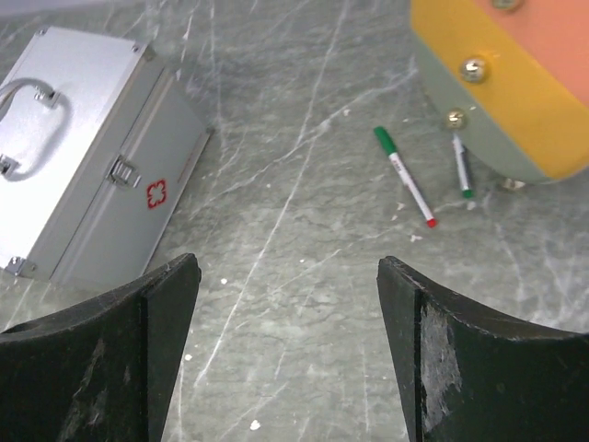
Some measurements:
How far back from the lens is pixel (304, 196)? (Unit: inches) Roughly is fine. 18 in
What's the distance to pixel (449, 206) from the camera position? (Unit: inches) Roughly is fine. 16 in
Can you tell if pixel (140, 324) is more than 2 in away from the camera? yes
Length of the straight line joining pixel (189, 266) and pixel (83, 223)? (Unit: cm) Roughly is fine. 27 cm
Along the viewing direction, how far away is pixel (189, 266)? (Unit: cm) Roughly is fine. 14 cm
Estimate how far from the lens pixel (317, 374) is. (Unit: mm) 384 mm
